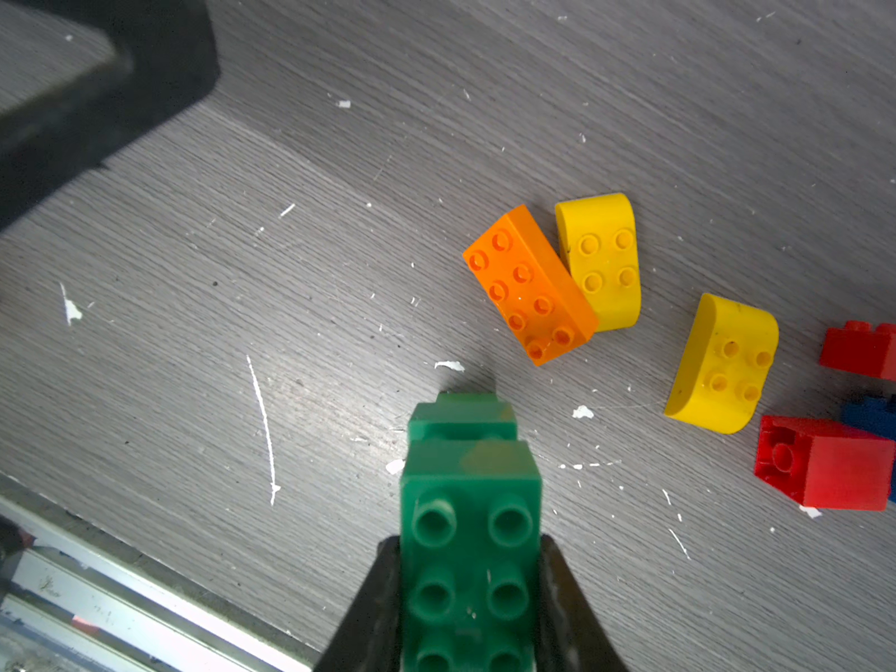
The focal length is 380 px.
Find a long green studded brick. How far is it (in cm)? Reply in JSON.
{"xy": [471, 481], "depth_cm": 7.8}
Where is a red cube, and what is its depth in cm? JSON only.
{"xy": [826, 463], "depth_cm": 17.1}
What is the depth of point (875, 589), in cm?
21.0
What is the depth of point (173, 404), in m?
0.206
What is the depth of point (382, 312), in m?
0.199
